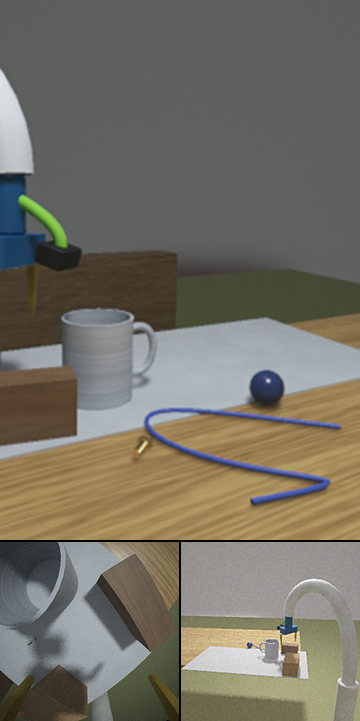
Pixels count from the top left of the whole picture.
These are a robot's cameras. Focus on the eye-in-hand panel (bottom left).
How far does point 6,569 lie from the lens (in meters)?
0.088

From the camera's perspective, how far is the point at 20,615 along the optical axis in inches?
3.95

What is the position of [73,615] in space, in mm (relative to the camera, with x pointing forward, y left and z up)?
(167, 24, 24)

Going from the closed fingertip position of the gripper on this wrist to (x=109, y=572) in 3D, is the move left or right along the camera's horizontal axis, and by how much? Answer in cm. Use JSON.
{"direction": "right", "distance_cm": 1.7}

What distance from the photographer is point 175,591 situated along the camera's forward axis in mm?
159

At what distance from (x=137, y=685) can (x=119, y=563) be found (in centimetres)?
142.7

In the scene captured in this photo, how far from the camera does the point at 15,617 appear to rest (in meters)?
0.092

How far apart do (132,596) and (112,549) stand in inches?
4.06

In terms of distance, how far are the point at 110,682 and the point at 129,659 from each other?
0.063 metres

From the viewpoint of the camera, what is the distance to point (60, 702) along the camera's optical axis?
0.125m

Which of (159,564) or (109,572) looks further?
(159,564)

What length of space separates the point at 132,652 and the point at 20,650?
0.211m

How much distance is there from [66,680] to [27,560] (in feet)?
0.625

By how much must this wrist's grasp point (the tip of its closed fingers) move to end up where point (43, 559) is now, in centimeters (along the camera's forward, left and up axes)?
(4.8, 6.9, 14.5)

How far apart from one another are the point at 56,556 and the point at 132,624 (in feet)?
0.431

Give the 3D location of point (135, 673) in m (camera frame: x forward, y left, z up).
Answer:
(1.117, -0.516, -0.477)

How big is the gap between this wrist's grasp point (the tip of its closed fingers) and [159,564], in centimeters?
21.0

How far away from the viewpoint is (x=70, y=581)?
8.6 centimetres

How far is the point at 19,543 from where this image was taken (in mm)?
70

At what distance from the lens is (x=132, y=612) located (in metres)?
0.106

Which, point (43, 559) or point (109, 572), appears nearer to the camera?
point (109, 572)

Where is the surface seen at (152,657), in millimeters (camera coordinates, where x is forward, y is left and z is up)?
(1066, -689, -290)

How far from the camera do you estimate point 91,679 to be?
202 millimetres
